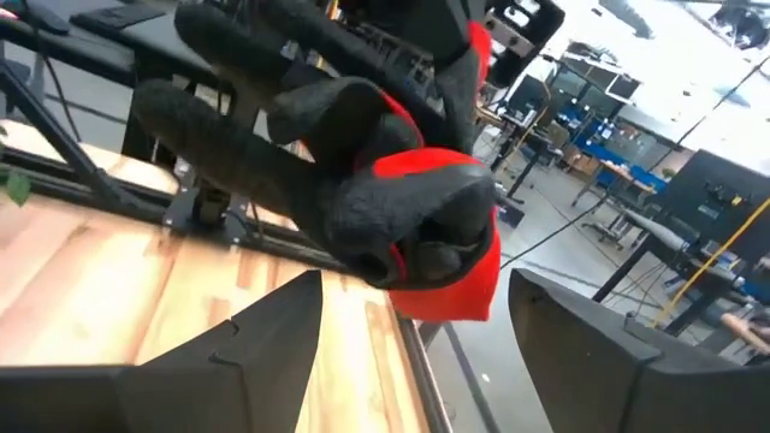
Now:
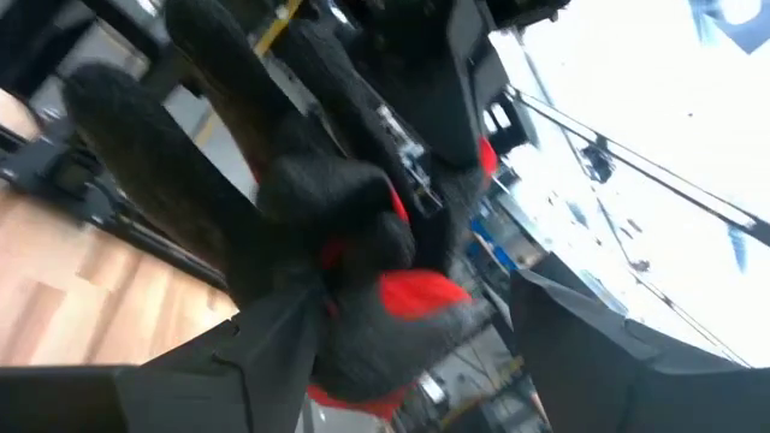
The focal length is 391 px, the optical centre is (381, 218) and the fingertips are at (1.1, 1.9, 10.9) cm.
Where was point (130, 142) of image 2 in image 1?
[185, 131]
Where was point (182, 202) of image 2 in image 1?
[240, 168]
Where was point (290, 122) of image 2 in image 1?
[289, 72]
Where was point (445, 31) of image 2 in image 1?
out of view
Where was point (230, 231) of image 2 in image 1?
[277, 176]
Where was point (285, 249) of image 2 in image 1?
[319, 177]
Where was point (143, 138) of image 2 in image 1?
[192, 124]
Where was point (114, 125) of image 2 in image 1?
[173, 123]
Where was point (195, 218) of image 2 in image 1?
[253, 176]
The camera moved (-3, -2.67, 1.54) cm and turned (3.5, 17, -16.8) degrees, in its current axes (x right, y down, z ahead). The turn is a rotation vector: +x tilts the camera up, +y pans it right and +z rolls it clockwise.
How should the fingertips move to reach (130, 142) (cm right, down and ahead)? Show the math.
Match in image 1: (185, 131)
Lens distortion: small
Without the rotation = (185, 131) rotated by (-3.5, -17, 16.8) degrees = (57, 58)
Shift in y = 58 - 142 = -84 px
Pixels from centre = 58 - 218 = -160 px
Depth = (focal length * move down - pixels from centre * move ahead) / shift = (391 * (-2.67) - (-160) * 1.54) / (-84) = (-1043.97 - (-246.4)) / (-84) = -797.57 / (-84) = 9.5 cm
Right of the camera = (x - centre x) * depth / focal length = (130 - 381) * 9.5 / 391 = -6.1 cm
Down from the camera = (y - centre y) * depth / focal length = (142 - 218) * 9.5 / 391 = -1.8 cm
From the fingertips = (right, down, depth) - fingertips = (-6.1, -1.8, 9.5) - (1.1, 1.9, 10.9) = (-7.2, -3.7, -1.4) cm
Is that point where the fingertips would close? no
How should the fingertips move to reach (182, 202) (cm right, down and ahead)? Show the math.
Match in image 1: (240, 168)
Lens distortion: small
Without the rotation = (240, 168) rotated by (-3.5, -17, 16.8) degrees = (114, 123)
Shift in y = 123 - 202 = -79 px
Pixels from centre = 123 - 218 = -95 px
Depth = (focal length * move down - pixels from centre * move ahead) / shift = (391 * (-2.67) - (-95) * 1.54) / (-79) = (-1043.97 - (-146.3)) / (-79) = -897.67 / (-79) = 11.4 cm
Right of the camera = (x - centre x) * depth / focal length = (182 - 381) * 11.4 / 391 = -5.8 cm
Down from the camera = (y - centre y) * depth / focal length = (202 - 218) * 11.4 / 391 = -0.5 cm
From the fingertips = (right, down, depth) - fingertips = (-5.8, -0.5, 11.4) - (1.1, 1.9, 10.9) = (-6.9, -2.4, 0.5) cm
Is that point where the fingertips would close? no
